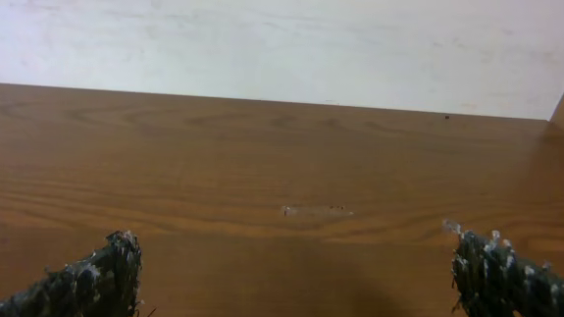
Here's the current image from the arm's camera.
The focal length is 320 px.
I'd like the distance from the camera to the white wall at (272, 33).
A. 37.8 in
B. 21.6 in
B.

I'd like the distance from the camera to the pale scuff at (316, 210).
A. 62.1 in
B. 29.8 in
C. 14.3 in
C.

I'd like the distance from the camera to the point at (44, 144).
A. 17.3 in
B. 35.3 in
A.

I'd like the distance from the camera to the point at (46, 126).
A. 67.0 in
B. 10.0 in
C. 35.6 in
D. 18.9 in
D.

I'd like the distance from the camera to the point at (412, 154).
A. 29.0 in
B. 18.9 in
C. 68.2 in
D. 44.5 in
B.

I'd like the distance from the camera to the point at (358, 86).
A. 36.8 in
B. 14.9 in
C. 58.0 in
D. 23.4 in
D.

